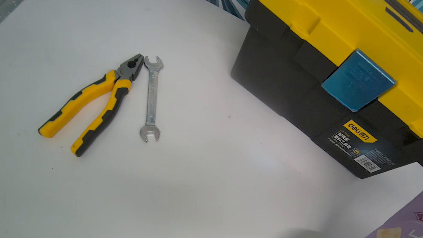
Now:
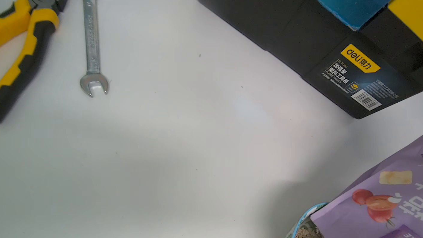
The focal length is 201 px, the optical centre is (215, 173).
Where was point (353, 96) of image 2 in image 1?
[356, 159]
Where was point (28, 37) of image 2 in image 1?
[111, 98]
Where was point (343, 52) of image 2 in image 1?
[346, 125]
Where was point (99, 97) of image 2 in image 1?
[152, 143]
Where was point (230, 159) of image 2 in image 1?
[248, 202]
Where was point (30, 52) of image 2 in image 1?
[111, 108]
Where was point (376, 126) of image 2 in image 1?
[378, 187]
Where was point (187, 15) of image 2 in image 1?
[222, 86]
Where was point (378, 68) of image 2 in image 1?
[375, 140]
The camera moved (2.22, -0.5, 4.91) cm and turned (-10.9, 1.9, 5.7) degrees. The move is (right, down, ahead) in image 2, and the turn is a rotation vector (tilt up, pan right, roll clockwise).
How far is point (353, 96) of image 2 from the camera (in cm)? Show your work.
In image 1: (356, 159)
Lens distortion: small, but non-square pixels can throw off triangulation
Estimated depth ≈ 31.5 cm
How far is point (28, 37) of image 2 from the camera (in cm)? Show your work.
In image 1: (111, 98)
Lens distortion: small, but non-square pixels can throw off triangulation
Estimated depth ≈ 19.3 cm
